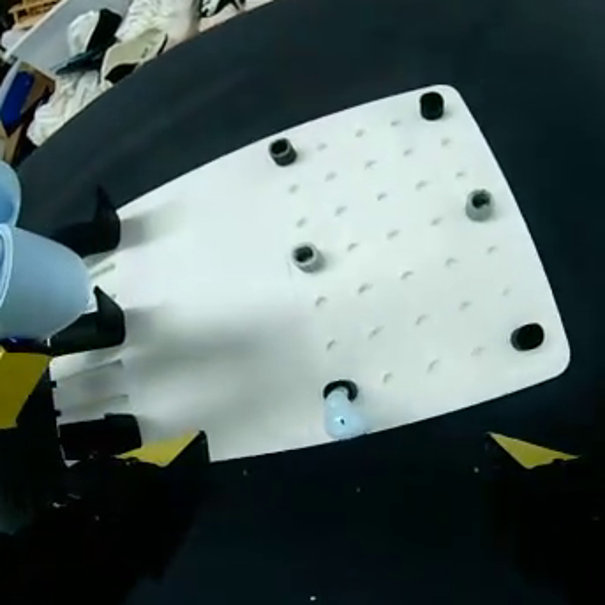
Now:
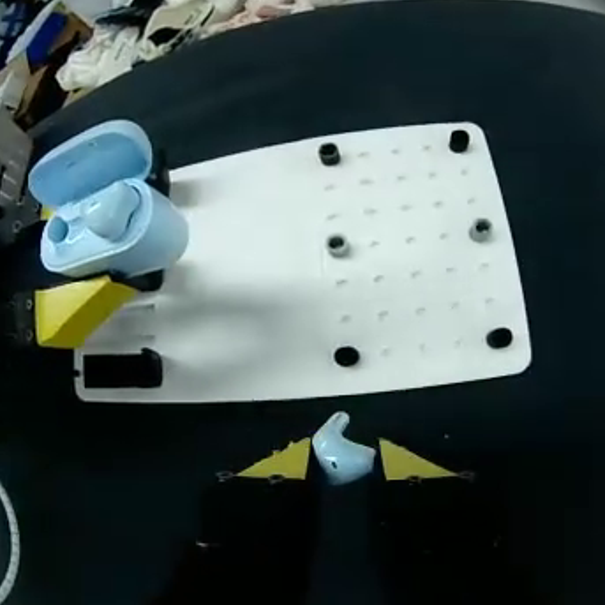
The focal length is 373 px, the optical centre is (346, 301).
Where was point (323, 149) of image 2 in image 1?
[274, 147]
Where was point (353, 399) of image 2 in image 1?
[356, 443]
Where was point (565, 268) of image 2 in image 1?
[590, 235]
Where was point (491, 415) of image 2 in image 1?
[530, 431]
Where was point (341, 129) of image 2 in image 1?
[296, 122]
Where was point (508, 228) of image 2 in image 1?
[512, 197]
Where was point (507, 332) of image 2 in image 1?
[535, 328]
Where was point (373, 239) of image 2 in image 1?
[349, 241]
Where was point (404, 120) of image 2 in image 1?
[367, 98]
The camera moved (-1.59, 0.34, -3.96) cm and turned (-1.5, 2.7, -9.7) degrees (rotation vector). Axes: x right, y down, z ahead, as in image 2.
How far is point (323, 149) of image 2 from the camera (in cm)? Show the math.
Same point in image 1: (274, 147)
Lens distortion: too large to triangulate
Depth by eye ≈ 21.1 cm
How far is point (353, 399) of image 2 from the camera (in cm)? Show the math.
Same point in image 1: (356, 443)
Lens distortion: too large to triangulate
Depth by eye ≈ 19.9 cm
